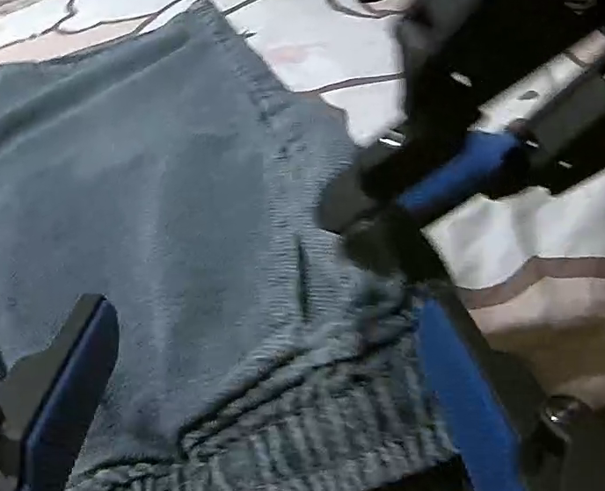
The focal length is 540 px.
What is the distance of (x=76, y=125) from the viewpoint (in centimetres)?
36.4

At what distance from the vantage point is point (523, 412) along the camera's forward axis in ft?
0.26

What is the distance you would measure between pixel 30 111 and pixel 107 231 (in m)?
0.20

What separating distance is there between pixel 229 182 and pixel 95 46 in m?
0.35

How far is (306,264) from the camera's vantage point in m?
0.22

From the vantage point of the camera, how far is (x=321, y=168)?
27.8 cm

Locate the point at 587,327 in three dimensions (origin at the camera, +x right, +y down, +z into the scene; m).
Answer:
(0.115, 0.036, 0.196)

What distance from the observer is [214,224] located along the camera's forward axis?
261 millimetres

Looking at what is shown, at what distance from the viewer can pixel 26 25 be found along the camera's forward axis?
641mm

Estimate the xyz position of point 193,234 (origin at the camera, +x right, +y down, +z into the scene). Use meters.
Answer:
(-0.052, -0.005, 0.256)

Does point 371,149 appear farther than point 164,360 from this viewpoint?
No

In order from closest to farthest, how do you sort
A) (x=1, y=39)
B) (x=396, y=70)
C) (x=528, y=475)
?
1. (x=528, y=475)
2. (x=396, y=70)
3. (x=1, y=39)

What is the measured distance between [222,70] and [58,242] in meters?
0.20

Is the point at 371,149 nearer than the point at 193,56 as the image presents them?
Yes

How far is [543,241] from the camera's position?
0.23 meters

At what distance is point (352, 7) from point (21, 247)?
15.17 inches

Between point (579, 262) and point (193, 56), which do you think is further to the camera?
point (193, 56)

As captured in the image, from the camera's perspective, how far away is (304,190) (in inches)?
10.46

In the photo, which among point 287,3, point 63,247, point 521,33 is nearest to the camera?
point 521,33

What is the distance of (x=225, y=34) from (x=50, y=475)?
1.512ft

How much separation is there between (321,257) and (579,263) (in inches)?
4.53

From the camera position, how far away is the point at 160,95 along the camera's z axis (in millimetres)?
386

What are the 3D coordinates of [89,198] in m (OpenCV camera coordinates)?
(-0.122, -0.025, 0.293)
